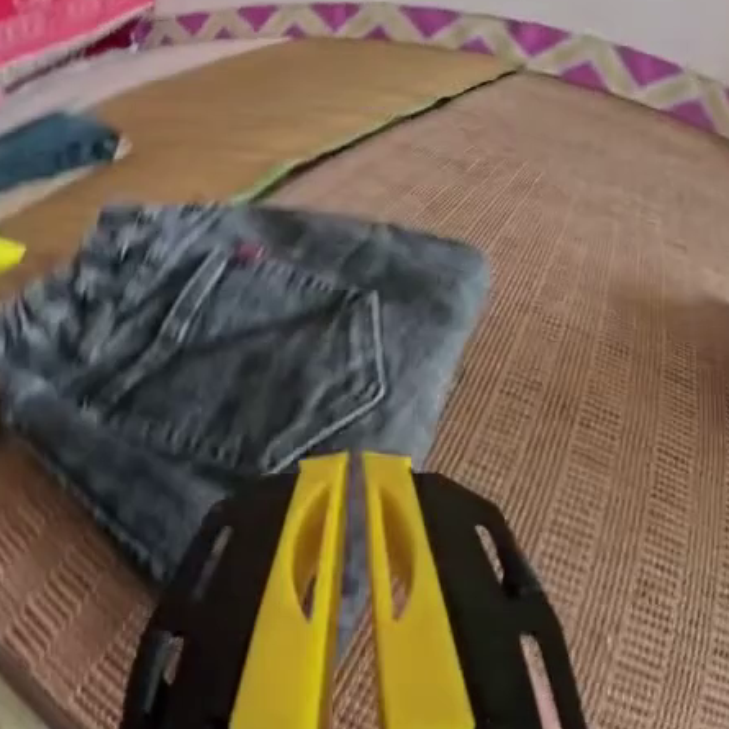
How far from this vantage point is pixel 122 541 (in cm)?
35.4

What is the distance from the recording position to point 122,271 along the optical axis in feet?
1.80

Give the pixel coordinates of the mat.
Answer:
(638,348)

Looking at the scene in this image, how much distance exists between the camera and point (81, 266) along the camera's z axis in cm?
56.3

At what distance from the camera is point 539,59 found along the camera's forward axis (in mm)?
1597

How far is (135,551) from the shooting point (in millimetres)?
345

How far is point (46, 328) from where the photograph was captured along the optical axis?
1.650 ft

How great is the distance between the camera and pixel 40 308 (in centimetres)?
51.8

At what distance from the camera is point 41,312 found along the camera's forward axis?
514 mm
